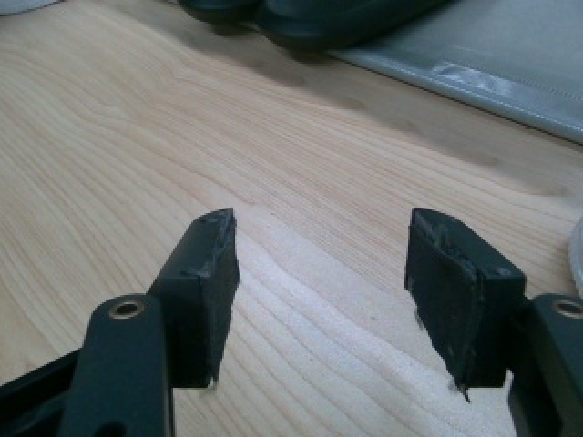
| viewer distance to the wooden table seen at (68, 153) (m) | 0.268 |
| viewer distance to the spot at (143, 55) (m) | 0.329 |
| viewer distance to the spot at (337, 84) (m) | 0.262 |
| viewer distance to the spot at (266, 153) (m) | 0.235 |
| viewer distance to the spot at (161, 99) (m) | 0.287 |
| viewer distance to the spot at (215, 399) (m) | 0.157 |
